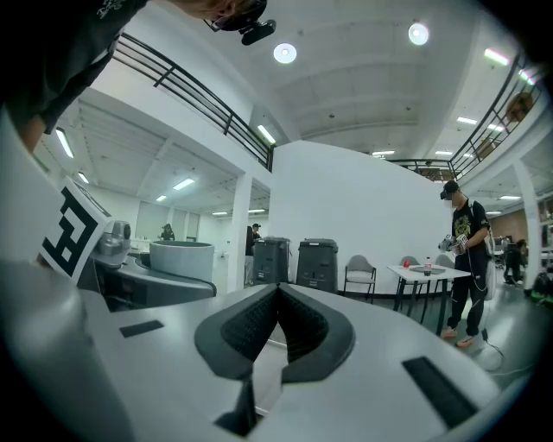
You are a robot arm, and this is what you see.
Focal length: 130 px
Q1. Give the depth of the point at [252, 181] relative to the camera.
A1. approximately 276 cm

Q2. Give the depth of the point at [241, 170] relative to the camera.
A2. approximately 237 cm

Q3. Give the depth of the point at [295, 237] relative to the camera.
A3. approximately 268 cm

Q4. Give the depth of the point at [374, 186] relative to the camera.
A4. approximately 219 cm

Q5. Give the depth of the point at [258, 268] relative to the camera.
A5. approximately 210 cm

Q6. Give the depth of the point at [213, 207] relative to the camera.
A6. approximately 499 cm

